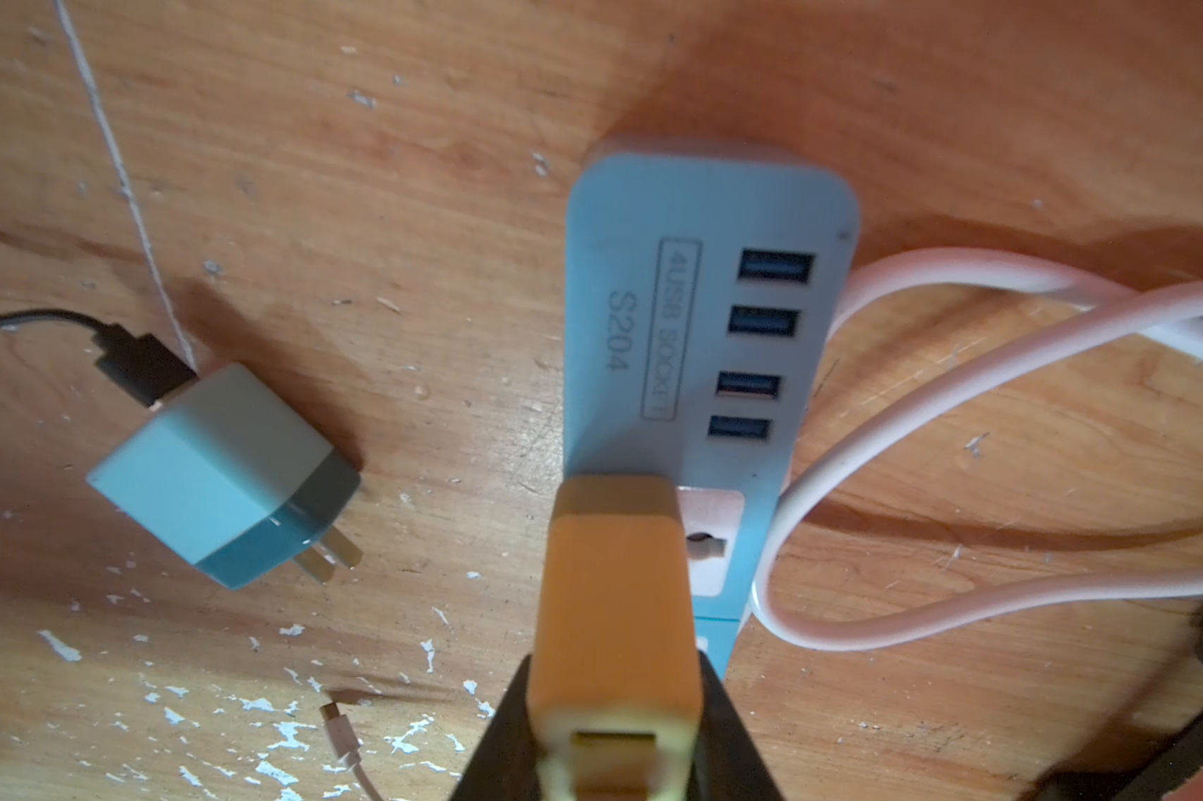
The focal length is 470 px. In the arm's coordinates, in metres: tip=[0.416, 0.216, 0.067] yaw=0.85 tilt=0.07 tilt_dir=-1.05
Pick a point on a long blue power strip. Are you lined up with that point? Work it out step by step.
Long blue power strip: at (711, 235)
Going straight down, the gripper lands at: (618, 678)
Gap right in the image ≈ 0.015 m
Gap up in the image ≈ 0.076 m
Image right, in the arm's axes = (cos(yaw), sin(yaw)) = (cos(0.85), sin(0.85)) = (0.660, 0.751)
Image up, in the arm's axes = (-sin(yaw), cos(yaw)) = (-0.751, 0.660)
Move = gap right × image right + gap up × image up = 0.015 × (0.660, 0.751) + 0.076 × (-0.751, 0.660) = (-0.047, 0.061) m
Goal = tip + move = (0.416, 0.216) + (-0.047, 0.061) = (0.369, 0.277) m
Distance to move = √((-0.047)² + 0.061²) = 0.077 m
Lined up (within 0.02 m)? 0.077 ≥ 0.02, so no
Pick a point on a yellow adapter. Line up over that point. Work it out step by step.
Yellow adapter: at (613, 685)
Going straight down, the gripper lands at: (618, 678)
Gap right in the image ≈ -0.001 m
Gap up in the image ≈ 0.023 m
Image right, in the arm's axes = (cos(yaw), sin(yaw)) = (cos(0.85), sin(0.85)) = (0.660, 0.751)
Image up, in the arm's axes = (-sin(yaw), cos(yaw)) = (-0.751, 0.660)
Move = gap right × image right + gap up × image up = -0.001 × (0.660, 0.751) + 0.023 × (-0.751, 0.660) = (-0.018, 0.014) m
Goal = tip + move = (0.416, 0.216) + (-0.018, 0.014) = (0.398, 0.230) m
Distance to move = √((-0.018)² + 0.014²) = 0.023 m
Lined up before the move (within 0.02 m)? 0.023 ≥ 0.02, so no
